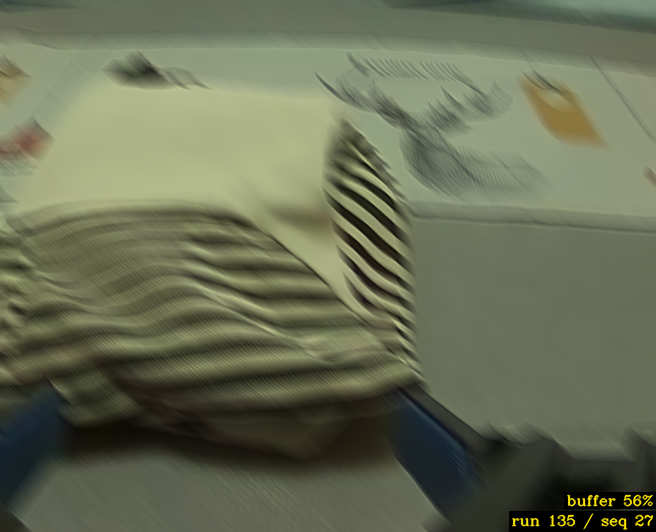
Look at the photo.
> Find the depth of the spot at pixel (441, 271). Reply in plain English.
The distance from the camera to the spot at pixel (441, 271) is 16.9 inches.
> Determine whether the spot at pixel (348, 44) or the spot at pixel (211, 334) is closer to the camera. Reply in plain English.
Of the spot at pixel (348, 44) and the spot at pixel (211, 334), the lower depth value goes to the spot at pixel (211, 334).
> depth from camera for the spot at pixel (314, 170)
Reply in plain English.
Along the camera's viewing axis, the spot at pixel (314, 170) is 14.3 inches out.
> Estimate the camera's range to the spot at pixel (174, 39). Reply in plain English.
From where the picture was taken, the spot at pixel (174, 39) is about 28.0 inches away.
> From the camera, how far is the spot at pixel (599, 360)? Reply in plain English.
The distance between the lens and the spot at pixel (599, 360) is 14.8 inches.
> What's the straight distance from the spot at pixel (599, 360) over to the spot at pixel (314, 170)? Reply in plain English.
Straight-line distance, the spot at pixel (599, 360) to the spot at pixel (314, 170): 8.4 inches.
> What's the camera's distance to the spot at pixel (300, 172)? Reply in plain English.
Measured from the camera, the spot at pixel (300, 172) is 14.3 inches away.
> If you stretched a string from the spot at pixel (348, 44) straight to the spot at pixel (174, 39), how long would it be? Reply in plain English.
From the spot at pixel (348, 44) to the spot at pixel (174, 39) it is 8.1 inches.
